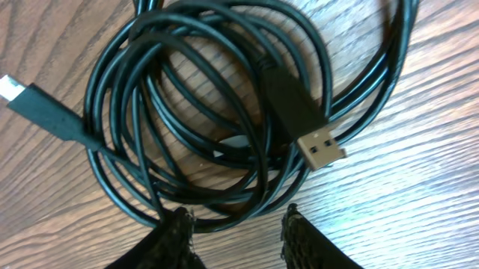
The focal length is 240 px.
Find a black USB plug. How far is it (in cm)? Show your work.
Location: (293, 105)
Edges: (283, 127), (316, 104)
Size in pixels = sqrt((316 - 283)^2 + (127 - 104)^2) = 40 px
Real size ≈ 1.5 cm
Depth = focal length * real size / size in pixels = 240 * 1.5 / 40 = 9.0 cm
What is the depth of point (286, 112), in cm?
9.2
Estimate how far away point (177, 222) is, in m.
0.080
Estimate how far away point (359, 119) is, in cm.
12.0
